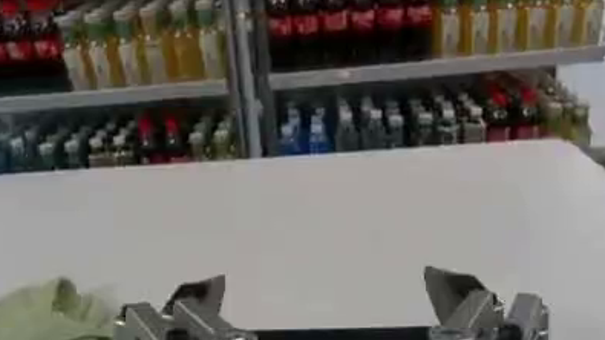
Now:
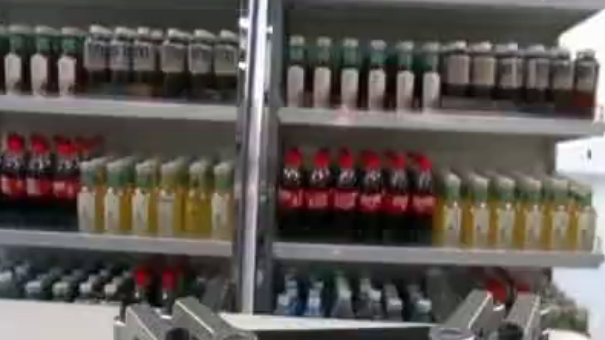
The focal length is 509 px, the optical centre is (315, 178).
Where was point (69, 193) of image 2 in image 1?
[53, 52]
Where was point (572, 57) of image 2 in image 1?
out of view
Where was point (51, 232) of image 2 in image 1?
[47, 94]
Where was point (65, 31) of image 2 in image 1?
out of view
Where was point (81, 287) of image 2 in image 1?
[91, 142]
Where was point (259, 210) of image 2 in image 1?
[250, 43]
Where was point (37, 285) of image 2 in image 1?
[49, 146]
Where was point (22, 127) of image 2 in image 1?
out of view
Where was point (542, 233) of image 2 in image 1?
[546, 31]
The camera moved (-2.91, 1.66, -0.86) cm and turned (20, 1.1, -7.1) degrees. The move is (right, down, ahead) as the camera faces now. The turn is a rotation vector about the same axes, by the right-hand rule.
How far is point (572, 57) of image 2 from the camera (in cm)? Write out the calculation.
In image 1: out of view, so can't triangulate
Depth ≈ 137.4 cm
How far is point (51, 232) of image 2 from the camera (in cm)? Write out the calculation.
In image 1: (47, 94)
Lens distortion: small
With the camera's turn undone = (47, 94) rotated by (-20, -1.1, 7.1) degrees = (38, 240)
Disparity in x = 38 - 51 = -13 px
Pixels from centre = 38 - 315 = -277 px
Depth = (focal length * move right - pixels from centre * move ahead) / disparity = (509 * (-2.91) - (-277) * (-0.86)) / (-13) = (-1481.19 - 238.22) / (-13) = -1719.41 / (-13) = 132.3 cm
